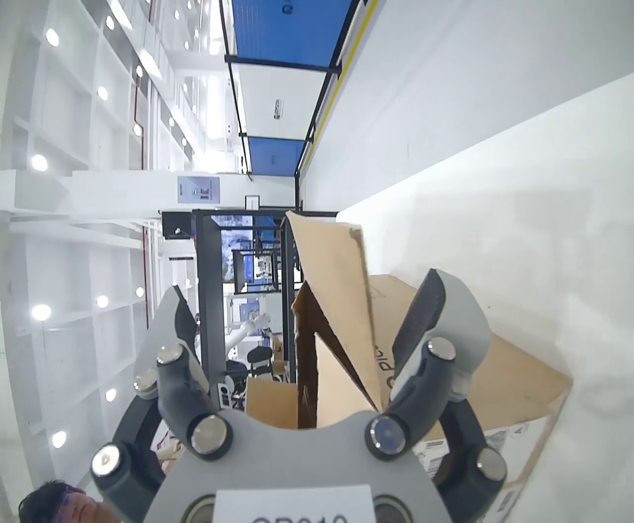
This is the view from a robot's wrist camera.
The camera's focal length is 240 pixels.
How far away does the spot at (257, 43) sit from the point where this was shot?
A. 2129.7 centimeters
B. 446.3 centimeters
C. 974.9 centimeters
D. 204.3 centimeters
D. 204.3 centimeters
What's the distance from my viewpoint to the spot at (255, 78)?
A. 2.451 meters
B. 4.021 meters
A. 2.451 meters
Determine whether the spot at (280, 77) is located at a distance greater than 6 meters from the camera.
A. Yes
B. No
B. No
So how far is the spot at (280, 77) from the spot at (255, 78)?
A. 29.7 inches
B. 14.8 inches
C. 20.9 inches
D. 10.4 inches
D. 10.4 inches
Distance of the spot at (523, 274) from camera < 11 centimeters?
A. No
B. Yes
A. No
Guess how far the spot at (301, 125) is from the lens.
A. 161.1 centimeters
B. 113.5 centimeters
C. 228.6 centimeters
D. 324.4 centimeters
D. 324.4 centimeters
